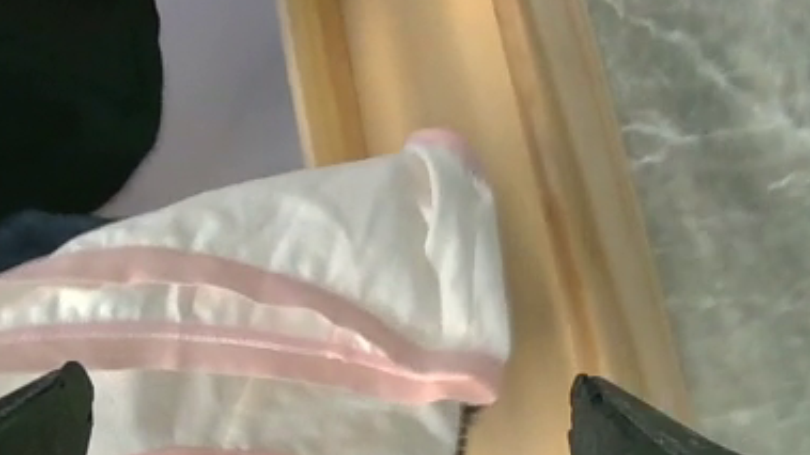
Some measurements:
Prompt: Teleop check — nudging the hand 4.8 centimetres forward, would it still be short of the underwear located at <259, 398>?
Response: yes

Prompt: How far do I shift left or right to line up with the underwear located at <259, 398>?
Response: Best guess: 1.2 inches to the left.

